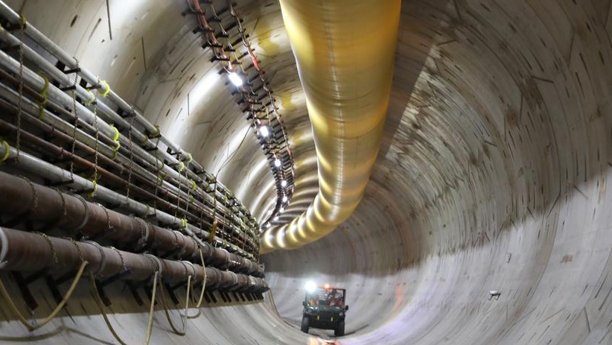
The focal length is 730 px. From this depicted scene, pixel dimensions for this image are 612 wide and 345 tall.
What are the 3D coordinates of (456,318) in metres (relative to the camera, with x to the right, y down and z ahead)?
(2.46, 2.38, 12.07)

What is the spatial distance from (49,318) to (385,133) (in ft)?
41.2

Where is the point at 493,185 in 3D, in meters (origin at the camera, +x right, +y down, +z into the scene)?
(2.89, 0.19, 11.43)

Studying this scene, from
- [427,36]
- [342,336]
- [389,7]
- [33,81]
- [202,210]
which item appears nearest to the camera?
[33,81]

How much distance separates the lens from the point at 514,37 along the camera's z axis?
8.07 meters

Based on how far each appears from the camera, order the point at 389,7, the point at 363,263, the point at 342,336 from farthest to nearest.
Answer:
the point at 363,263 → the point at 342,336 → the point at 389,7

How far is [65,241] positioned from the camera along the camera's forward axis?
590cm

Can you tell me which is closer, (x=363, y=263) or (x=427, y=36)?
(x=427, y=36)

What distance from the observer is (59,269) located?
5.80 m

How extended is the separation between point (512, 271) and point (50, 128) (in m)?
6.20

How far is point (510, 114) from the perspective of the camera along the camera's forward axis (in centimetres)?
931

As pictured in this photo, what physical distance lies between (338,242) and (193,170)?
2036cm

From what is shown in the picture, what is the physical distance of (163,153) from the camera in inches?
393

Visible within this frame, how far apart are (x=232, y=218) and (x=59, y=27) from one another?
33.0 ft

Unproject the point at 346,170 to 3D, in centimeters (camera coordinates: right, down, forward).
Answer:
(80, -5, 1453)

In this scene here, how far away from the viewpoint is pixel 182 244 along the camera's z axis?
9.74m

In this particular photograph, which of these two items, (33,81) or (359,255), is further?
(359,255)

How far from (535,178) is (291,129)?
9213mm

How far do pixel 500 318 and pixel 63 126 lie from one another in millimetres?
5689

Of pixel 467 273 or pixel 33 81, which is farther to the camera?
pixel 467 273

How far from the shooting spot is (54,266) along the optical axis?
222 inches

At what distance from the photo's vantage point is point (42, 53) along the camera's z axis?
6405 mm

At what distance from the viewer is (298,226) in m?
25.7
